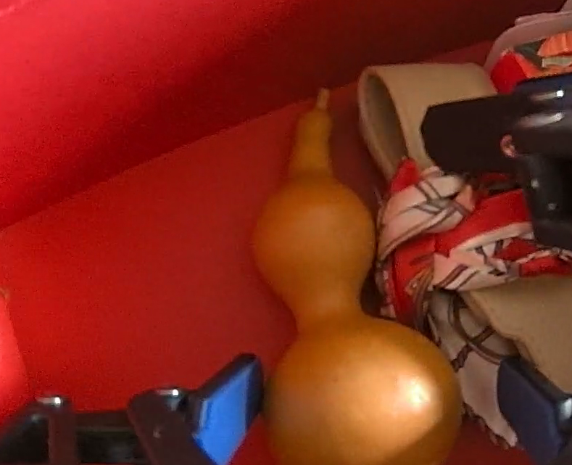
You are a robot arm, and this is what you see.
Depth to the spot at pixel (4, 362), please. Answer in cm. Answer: 16.9 centimeters
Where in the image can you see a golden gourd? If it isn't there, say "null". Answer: (344, 332)
